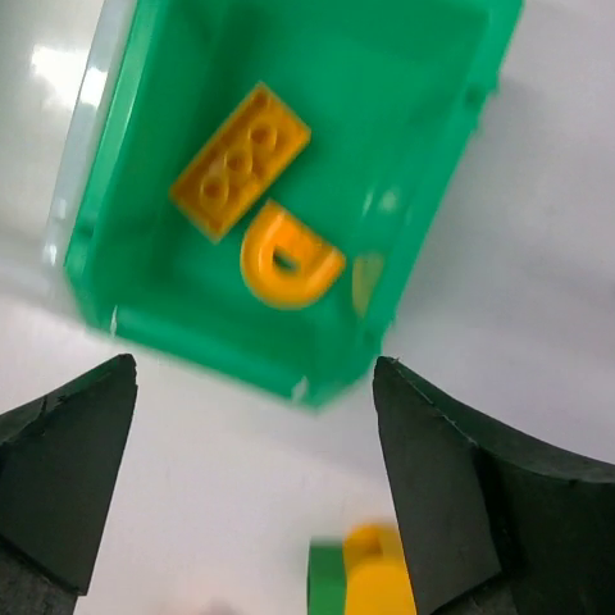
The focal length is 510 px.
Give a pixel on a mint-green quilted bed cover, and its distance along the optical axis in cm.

Not in view.

